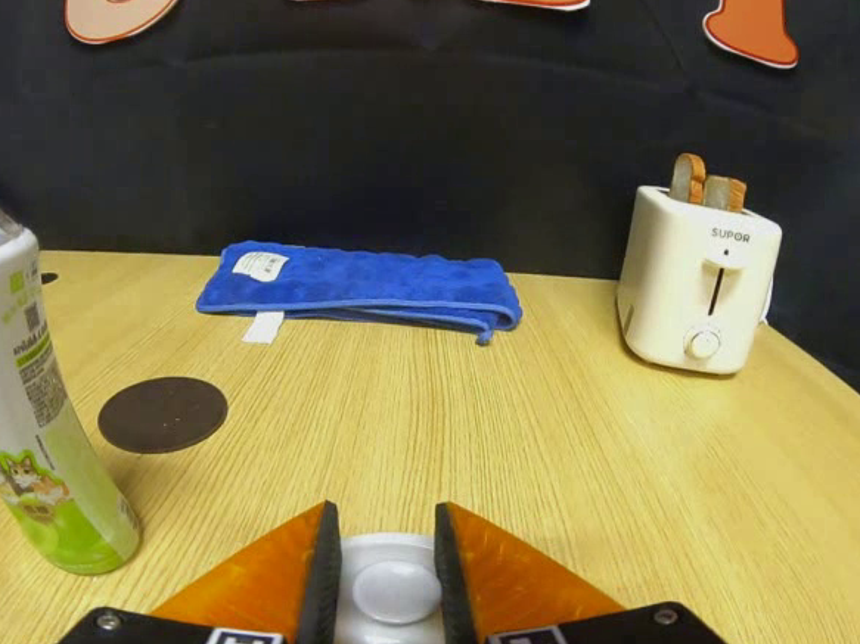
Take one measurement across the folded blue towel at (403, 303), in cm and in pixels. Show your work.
Actual size ≈ 36.5 cm
Opposite edges: (203, 288), (521, 312)
Size in pixels = √((521 − 203)² + (312 − 288)²) = 319 px
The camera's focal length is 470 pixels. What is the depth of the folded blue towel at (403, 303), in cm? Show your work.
Distance = focal length × actual size / size in pixels = 470 × 36.5 / 319 = 53.8 cm
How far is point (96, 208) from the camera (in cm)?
65.1
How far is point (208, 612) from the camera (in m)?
0.076
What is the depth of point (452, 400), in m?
0.359
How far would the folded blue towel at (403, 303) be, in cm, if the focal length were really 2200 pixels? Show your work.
Distance = focal length × actual size / size in pixels = 2200 × 36.5 / 319 = 251.7 cm
